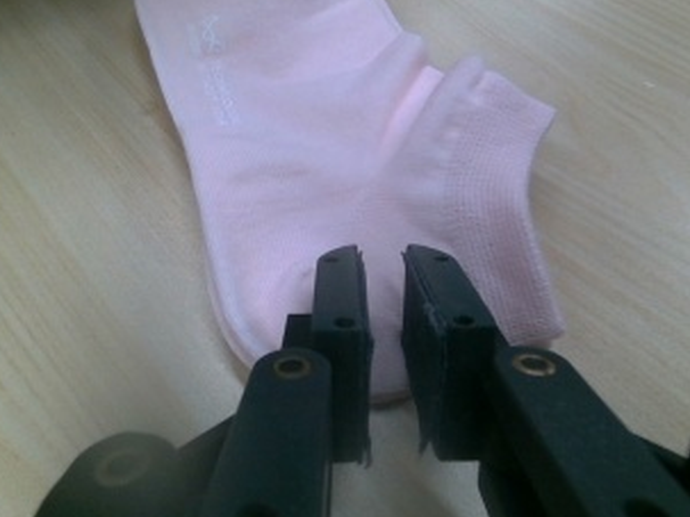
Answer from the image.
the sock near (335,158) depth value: 131 millimeters
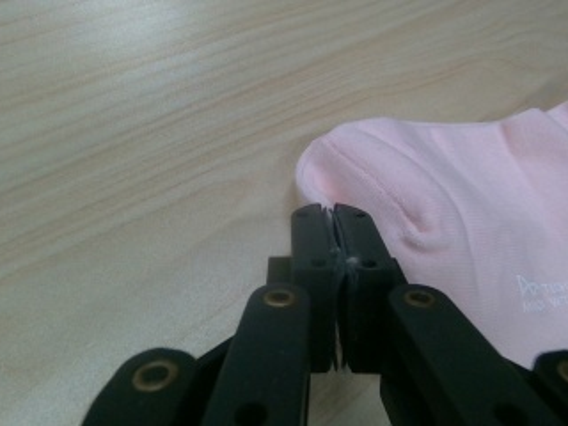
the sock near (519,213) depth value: 112 millimeters
